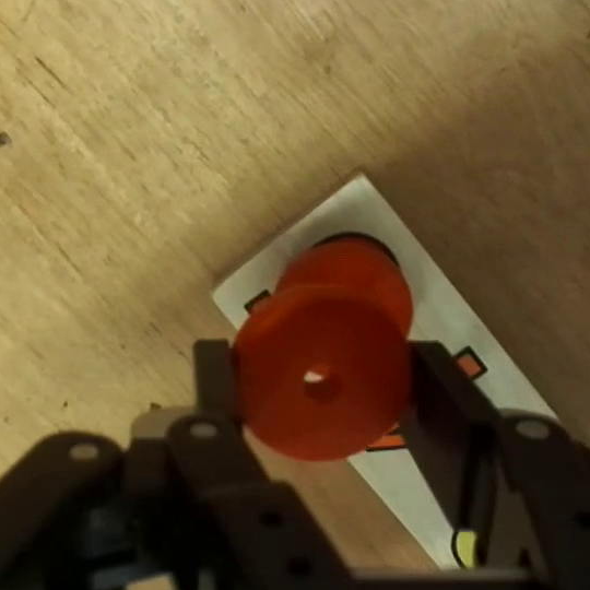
Q: Would you mind estimating how wide the orange disc is?
A. 16 millimetres B. 35 millimetres C. 24 millimetres D. 50 millimetres
A: B. 35 millimetres
Q: From the camera, how far is the orange disc?
A. 251 millimetres B. 156 millimetres
A: B. 156 millimetres
